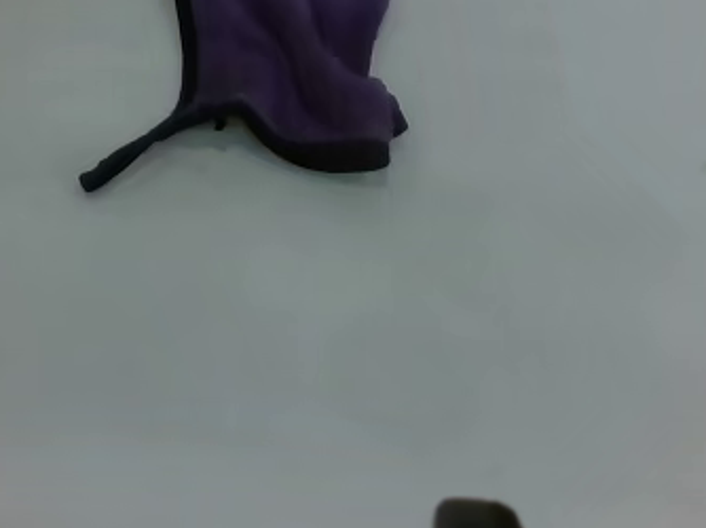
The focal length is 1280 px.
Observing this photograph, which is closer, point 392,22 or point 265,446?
point 265,446

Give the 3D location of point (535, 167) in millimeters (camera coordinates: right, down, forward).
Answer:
(79, -42, 564)

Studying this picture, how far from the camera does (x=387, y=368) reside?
0.511 metres

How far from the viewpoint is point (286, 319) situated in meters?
0.518

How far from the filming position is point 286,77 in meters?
0.563

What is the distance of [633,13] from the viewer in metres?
0.610

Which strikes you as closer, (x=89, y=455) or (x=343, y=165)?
(x=89, y=455)

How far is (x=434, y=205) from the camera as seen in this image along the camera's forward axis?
550mm

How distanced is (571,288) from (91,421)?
0.661 ft

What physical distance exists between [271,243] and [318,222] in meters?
0.022

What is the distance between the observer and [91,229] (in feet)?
1.743

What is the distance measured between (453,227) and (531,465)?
0.108 metres

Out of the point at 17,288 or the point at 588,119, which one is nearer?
the point at 17,288

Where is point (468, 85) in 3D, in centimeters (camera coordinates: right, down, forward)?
(5.2, -8.1, 58.3)

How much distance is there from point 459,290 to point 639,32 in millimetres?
165

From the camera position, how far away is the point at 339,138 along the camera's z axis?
21.39 inches

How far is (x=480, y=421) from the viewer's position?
0.504 meters

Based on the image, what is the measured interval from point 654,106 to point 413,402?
0.605ft

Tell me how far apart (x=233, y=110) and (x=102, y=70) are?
0.069 meters

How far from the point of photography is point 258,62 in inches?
22.27

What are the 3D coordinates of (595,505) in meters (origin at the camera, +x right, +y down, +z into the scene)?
(0.090, 0.090, 0.491)
